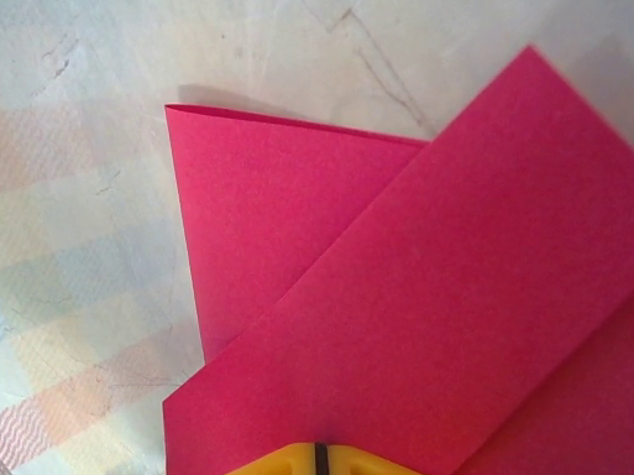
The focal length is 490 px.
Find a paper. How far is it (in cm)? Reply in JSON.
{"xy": [522, 226], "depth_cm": 5.2}
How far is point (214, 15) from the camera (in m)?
0.07
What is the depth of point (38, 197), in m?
0.15
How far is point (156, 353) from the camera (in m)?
0.13
